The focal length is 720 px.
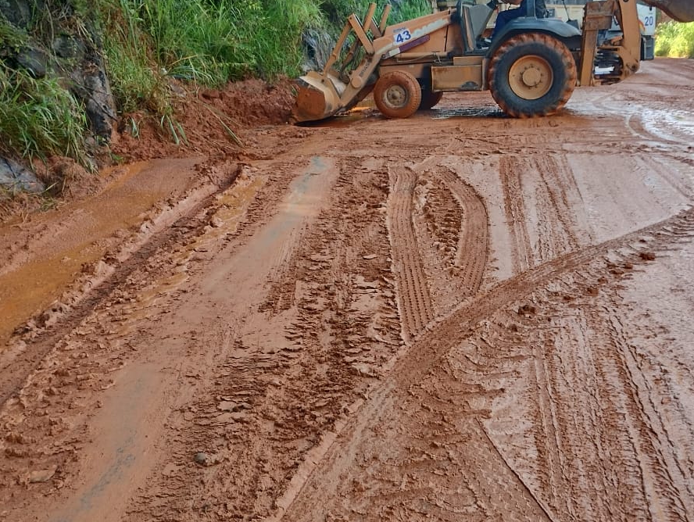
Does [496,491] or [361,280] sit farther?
[361,280]

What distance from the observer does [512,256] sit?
4.19 meters

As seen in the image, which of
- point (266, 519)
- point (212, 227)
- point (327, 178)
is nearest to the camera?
point (266, 519)

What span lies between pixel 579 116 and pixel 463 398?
22.9 ft

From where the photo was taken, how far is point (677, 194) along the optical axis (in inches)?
204

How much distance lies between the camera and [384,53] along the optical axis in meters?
9.44

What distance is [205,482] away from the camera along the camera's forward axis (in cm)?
245

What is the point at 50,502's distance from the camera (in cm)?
244

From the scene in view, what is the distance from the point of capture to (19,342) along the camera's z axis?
3567 mm

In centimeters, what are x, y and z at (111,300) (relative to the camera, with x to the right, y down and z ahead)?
(-126, 21, 395)

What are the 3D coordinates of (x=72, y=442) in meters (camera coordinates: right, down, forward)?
(-1.00, 0.66, 2.74)

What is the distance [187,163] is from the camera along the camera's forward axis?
267 inches

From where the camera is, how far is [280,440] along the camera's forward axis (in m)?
2.63

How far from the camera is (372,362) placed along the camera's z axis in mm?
3104

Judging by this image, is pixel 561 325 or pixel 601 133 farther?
pixel 601 133

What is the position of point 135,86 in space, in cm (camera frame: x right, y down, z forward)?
(-212, -176, 729)

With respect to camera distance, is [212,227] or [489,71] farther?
[489,71]

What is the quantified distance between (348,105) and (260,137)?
68.1 inches

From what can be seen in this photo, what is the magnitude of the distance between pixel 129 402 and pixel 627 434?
6.23 ft

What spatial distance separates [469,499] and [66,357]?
79.4 inches

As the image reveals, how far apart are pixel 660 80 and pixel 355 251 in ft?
35.2

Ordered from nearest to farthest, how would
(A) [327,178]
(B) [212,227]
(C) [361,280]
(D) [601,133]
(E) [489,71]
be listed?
(C) [361,280], (B) [212,227], (A) [327,178], (D) [601,133], (E) [489,71]

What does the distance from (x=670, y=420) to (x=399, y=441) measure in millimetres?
972
